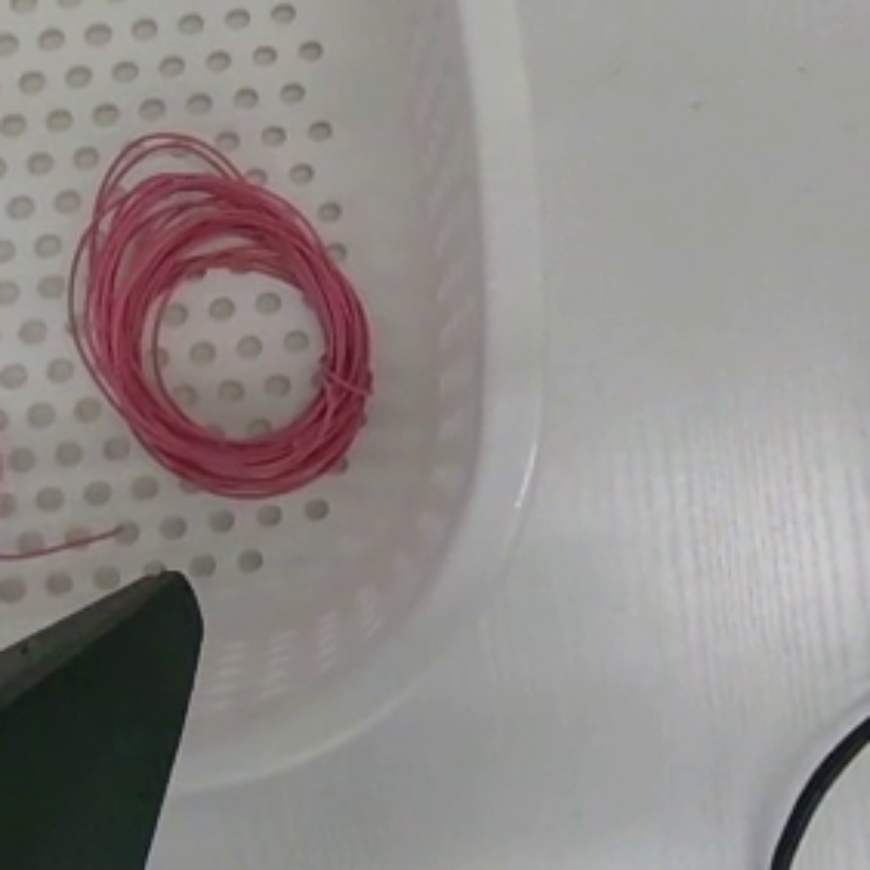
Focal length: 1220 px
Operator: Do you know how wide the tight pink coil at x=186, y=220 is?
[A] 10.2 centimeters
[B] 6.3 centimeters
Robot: [B] 6.3 centimeters
